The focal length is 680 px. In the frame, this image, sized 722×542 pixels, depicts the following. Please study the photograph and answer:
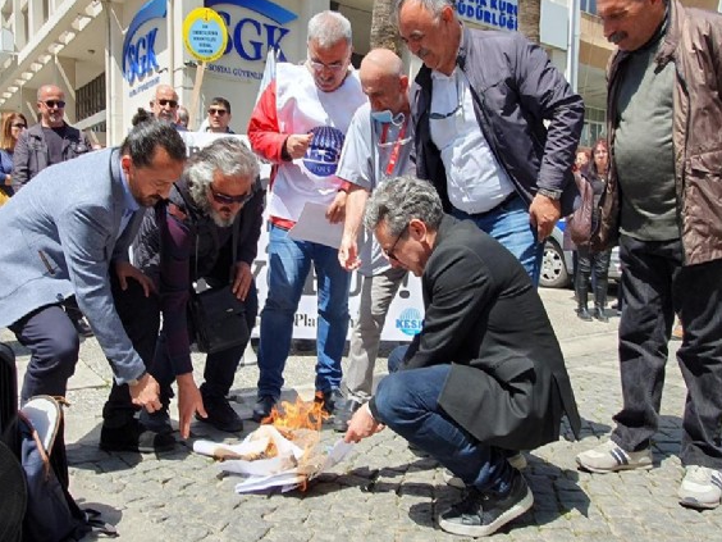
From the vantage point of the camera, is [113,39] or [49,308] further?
[113,39]

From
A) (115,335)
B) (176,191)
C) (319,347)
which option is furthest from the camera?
(319,347)

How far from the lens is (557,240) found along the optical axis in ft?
31.6

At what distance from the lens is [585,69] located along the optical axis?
2432cm

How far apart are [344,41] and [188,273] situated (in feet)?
4.73

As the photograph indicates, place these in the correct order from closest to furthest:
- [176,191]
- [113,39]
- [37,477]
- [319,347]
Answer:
[37,477] → [176,191] → [319,347] → [113,39]

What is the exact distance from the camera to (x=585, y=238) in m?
3.72

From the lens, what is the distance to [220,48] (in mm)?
8798

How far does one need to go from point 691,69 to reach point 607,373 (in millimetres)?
2890

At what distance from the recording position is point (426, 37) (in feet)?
9.53

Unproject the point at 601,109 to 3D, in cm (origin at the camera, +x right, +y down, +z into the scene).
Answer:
(1033, -697, 2989)

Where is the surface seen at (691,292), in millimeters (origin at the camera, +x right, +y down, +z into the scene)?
(1339, 87, 2847)

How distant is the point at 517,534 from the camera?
2446 millimetres

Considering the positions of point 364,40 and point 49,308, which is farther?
point 364,40

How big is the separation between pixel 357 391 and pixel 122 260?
4.57ft

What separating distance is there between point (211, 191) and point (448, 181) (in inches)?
42.6

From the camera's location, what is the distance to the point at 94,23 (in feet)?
57.4

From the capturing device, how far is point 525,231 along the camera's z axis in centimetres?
302

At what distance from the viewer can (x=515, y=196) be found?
3067 millimetres

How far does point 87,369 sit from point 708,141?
3.85 meters

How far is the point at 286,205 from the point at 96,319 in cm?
144

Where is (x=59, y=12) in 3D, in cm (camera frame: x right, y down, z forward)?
(-881, -756, 1920)

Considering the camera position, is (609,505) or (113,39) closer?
(609,505)
